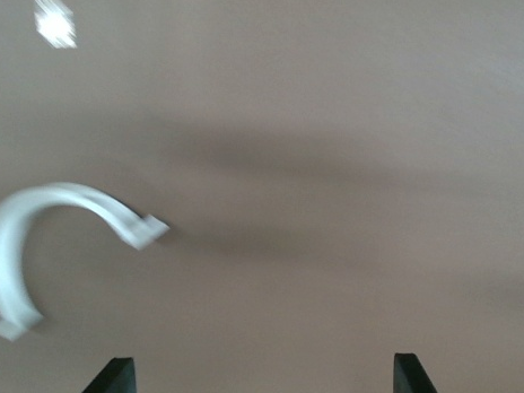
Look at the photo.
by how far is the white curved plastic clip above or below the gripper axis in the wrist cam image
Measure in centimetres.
1.4 cm up
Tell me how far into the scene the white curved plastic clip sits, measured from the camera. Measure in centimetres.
40.8 cm
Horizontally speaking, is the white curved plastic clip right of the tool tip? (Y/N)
N
